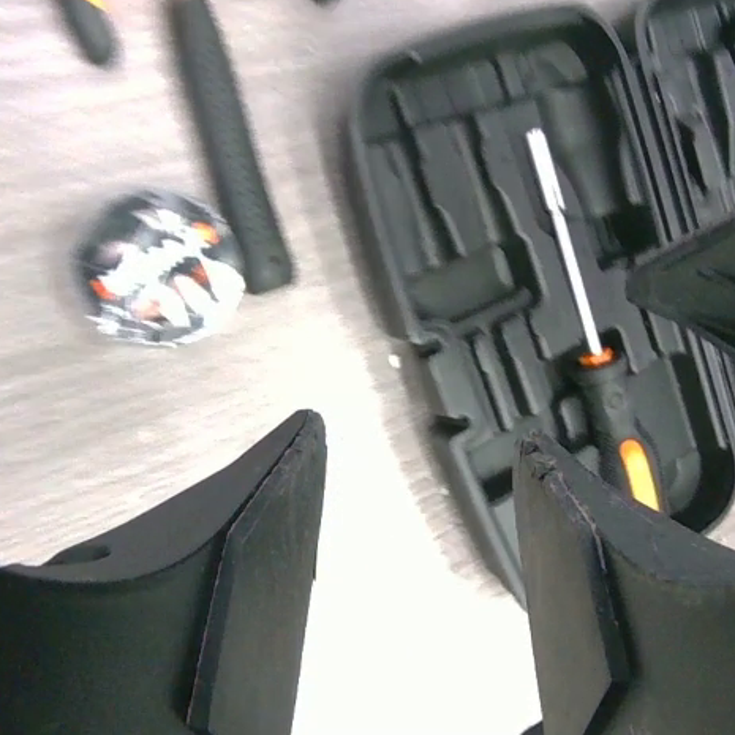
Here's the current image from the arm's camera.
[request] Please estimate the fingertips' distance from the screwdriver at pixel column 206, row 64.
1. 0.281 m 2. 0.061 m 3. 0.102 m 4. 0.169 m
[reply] 4
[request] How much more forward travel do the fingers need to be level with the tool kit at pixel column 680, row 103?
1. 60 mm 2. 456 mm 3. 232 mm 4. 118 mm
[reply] 3
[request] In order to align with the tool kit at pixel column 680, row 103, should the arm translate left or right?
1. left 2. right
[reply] 2
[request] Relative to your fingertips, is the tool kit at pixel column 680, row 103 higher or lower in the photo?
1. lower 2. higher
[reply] 2
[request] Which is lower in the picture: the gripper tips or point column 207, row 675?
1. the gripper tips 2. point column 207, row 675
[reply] 2
